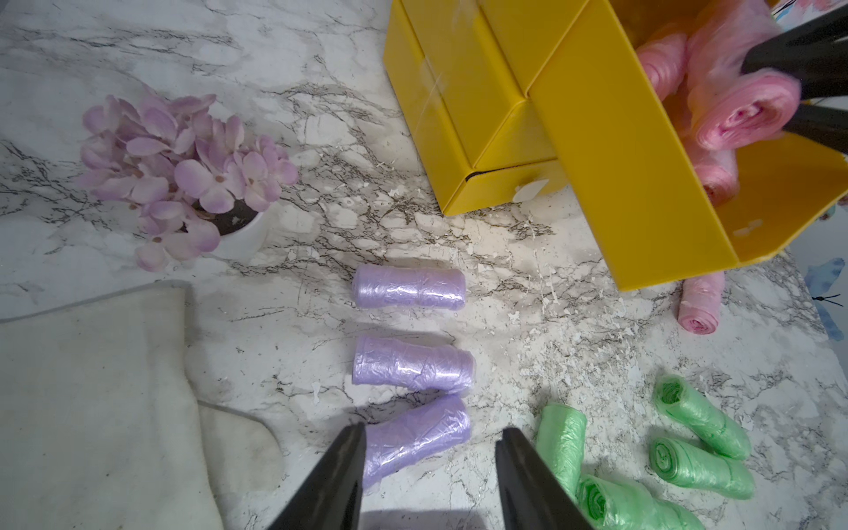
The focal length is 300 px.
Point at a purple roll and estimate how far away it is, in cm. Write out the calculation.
Location: (384, 285)
Edges: (353, 285), (465, 287)
Apparent size = √((465 - 353)² + (287 - 285)²) = 112 px
Physical size ≈ 10.1 cm
Distance = focal length × physical size / apparent size = 300 × 10.1 / 112 = 27.1 cm
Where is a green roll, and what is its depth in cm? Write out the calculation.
Location: (678, 400)
Edges: (694, 431), (713, 405)
Apparent size = √((713 - 694)² + (431 - 405)²) = 32 px
Physical size ≈ 3.3 cm
Distance = focal length × physical size / apparent size = 300 × 3.3 / 32 = 30.9 cm
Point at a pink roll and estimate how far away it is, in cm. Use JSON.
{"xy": [705, 288], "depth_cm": 38.0}
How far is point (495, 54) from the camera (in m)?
0.205
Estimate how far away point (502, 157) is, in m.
0.257
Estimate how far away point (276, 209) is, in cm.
27.4
